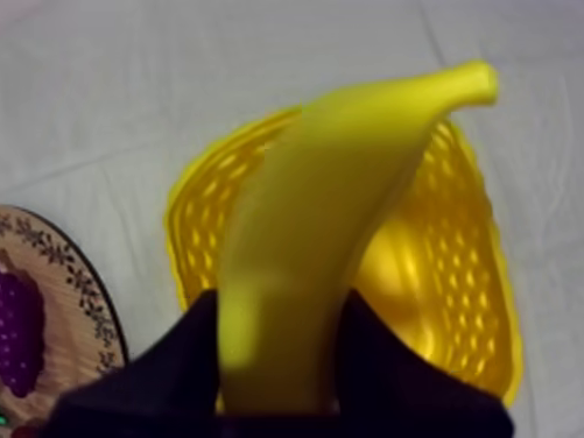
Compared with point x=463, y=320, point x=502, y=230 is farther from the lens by 51 mm.
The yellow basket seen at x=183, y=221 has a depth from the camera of 265 mm.
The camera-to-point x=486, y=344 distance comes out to 259 mm.
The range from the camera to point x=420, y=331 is 331 mm.
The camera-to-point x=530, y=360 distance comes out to 319 mm.
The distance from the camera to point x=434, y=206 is 296 mm.
